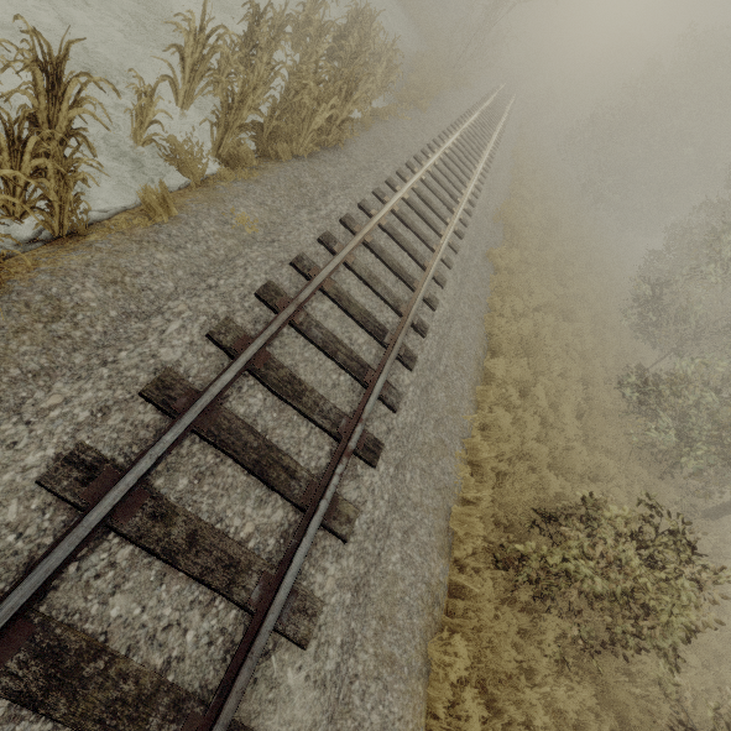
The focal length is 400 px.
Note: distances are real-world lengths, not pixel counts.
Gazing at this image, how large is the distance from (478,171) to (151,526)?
51.4ft

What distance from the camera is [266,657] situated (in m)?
3.22

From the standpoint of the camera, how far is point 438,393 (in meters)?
6.77

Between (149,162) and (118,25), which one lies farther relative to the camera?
(118,25)

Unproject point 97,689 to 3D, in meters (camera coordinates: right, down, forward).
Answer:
(-1.70, 2.06, 2.55)

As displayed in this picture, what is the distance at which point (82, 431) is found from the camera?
3.27 meters

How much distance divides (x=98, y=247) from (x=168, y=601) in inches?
146

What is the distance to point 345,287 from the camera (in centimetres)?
644

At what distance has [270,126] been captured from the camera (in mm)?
7729

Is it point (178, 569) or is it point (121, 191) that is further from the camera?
point (121, 191)

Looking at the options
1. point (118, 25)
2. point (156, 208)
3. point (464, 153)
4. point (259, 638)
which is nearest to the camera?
point (259, 638)

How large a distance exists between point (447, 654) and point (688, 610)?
3.15 m

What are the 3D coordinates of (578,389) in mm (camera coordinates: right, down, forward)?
(6271, 694, 11455)

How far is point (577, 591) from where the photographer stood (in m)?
5.48

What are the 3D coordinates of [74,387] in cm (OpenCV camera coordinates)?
(-247, 19, 345)

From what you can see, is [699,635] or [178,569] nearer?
[178,569]

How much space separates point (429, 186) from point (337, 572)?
10422mm

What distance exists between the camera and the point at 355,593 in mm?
3986

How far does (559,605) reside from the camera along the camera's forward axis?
5.87 meters

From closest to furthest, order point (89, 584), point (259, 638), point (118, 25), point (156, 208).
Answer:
point (89, 584) → point (259, 638) → point (156, 208) → point (118, 25)
